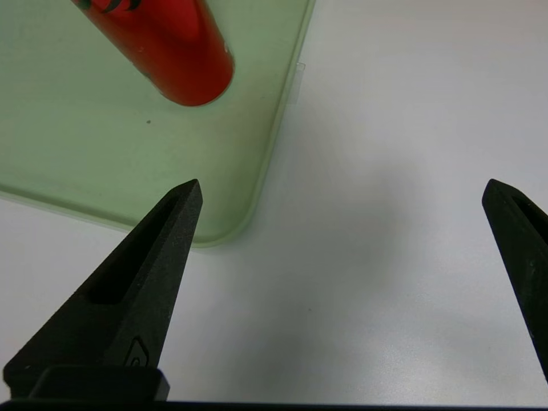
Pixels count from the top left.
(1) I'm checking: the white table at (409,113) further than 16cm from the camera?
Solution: yes
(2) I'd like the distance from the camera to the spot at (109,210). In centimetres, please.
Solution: 25.9cm from the camera.
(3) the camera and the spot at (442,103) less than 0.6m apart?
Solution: yes
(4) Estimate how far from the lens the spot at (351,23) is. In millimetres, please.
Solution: Somewhere near 254mm.
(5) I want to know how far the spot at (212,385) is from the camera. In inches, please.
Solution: It's roughly 8.9in from the lens.
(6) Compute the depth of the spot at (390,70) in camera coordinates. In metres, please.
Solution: The spot at (390,70) sits about 0.242m away.
